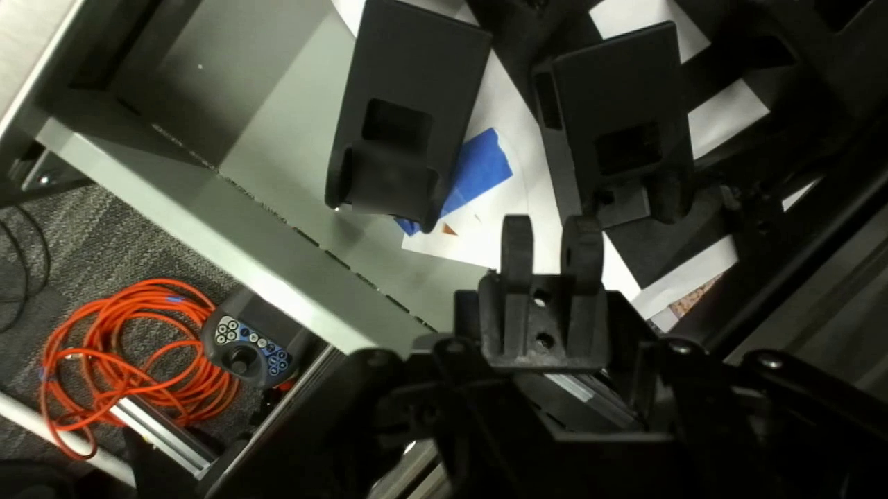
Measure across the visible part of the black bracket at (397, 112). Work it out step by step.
Real size ≈ 4.4 cm
Edge pixels: (343, 98), (465, 131)
Size in pixels = √((465 - 343)² + (131 - 98)²) = 126 px
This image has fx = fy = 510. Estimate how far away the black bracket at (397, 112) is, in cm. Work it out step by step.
Depth = focal length × real size / size in pixels = 510 × 4.4 / 126 = 17.8 cm
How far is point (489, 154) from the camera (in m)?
0.232
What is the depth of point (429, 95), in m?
0.179
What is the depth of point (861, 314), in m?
0.156
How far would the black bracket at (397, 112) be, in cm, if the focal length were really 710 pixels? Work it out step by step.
Depth = focal length × real size / size in pixels = 710 × 4.4 / 126 = 24.8 cm
